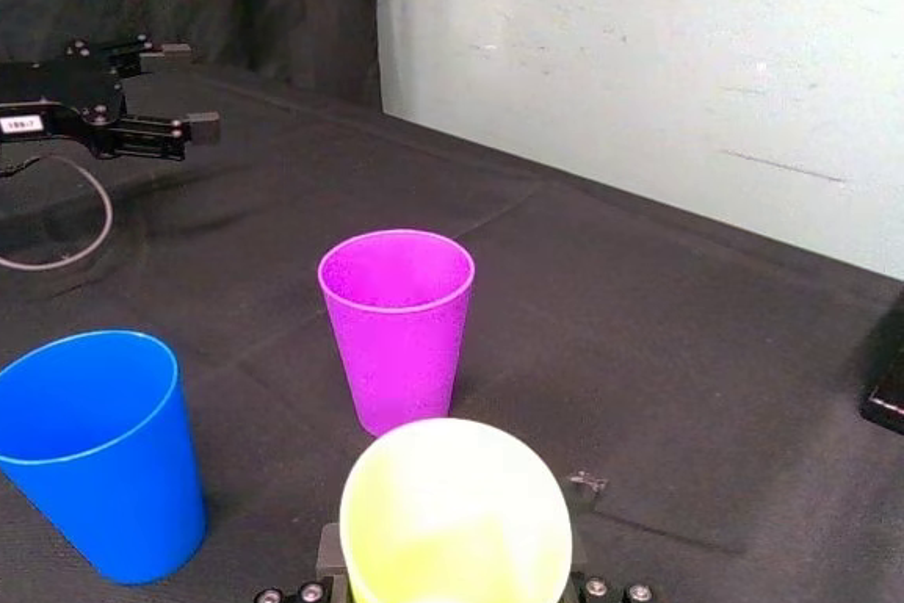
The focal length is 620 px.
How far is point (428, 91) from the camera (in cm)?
96.2
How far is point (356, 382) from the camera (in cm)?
27.1
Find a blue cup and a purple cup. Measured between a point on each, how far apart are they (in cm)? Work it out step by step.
Blue cup: at (99, 448), depth ≈ 17.5 cm
Purple cup: at (397, 323), depth ≈ 23.1 cm
Offset across the image ≈ 9.3 cm
Depth offset = 23.1 - 17.5 = 5.6 cm
Straight-line distance = √(offset across the image² + depth offset²) = √(9.3² + 5.6²) = 10.9 cm
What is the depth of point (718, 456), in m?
0.276
